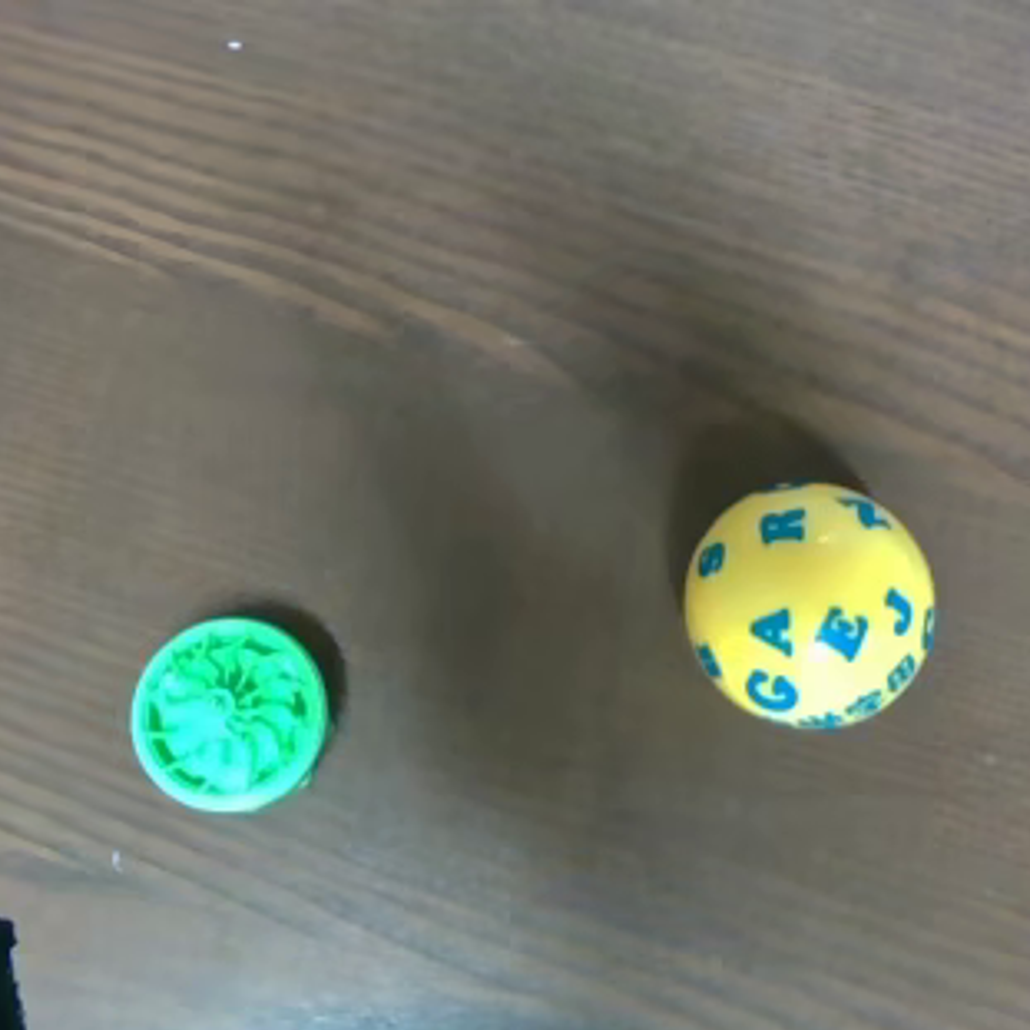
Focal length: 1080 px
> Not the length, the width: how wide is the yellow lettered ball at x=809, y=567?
0.062 m
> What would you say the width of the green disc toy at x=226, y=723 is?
0.051 m
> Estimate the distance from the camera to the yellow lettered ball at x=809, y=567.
0.263 m
